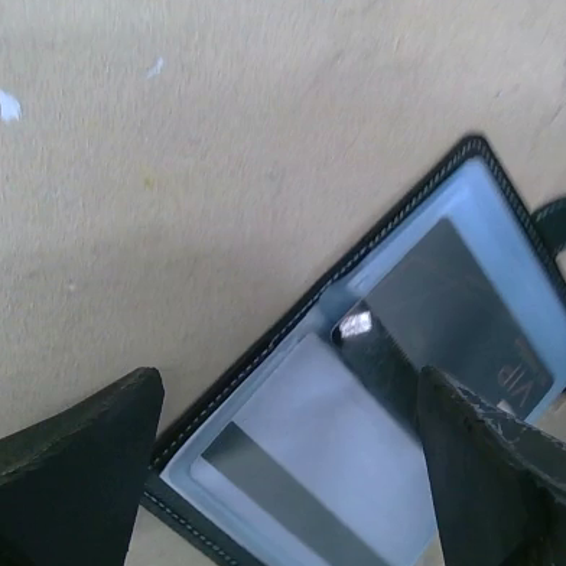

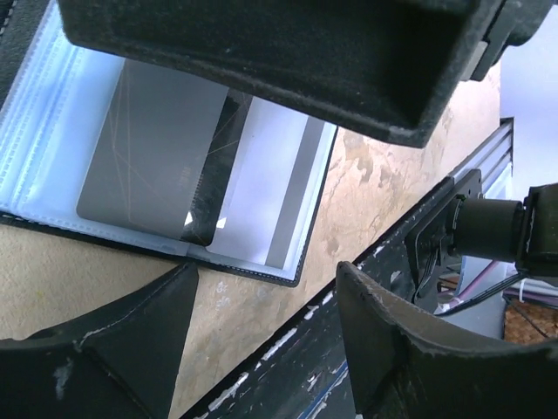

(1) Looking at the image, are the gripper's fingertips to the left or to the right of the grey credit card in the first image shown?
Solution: left
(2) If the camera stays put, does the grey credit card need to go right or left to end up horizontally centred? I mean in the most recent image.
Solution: right
